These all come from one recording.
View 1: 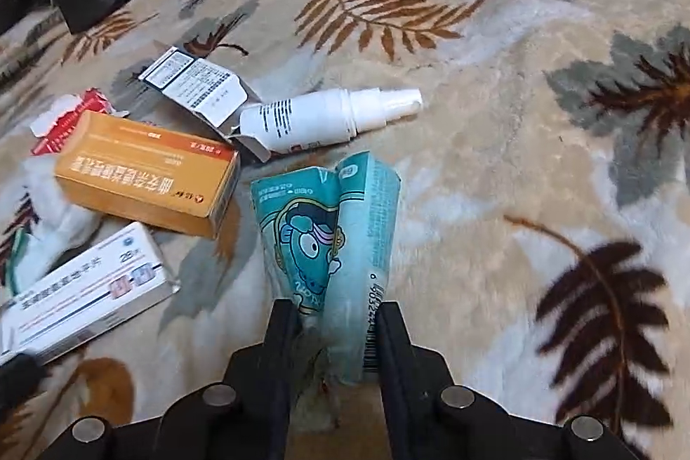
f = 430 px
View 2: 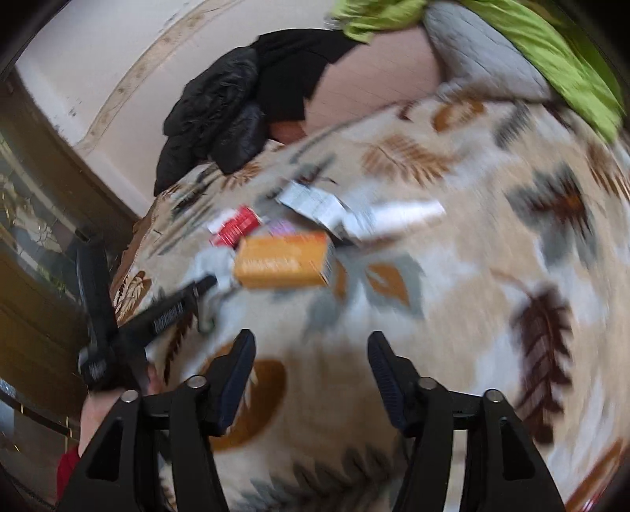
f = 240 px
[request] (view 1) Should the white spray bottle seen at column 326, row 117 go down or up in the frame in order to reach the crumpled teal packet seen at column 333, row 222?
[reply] Down.
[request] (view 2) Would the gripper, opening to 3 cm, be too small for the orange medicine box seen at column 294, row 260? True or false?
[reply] True.
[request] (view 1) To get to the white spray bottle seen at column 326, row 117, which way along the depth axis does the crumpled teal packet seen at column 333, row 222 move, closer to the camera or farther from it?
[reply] Farther.
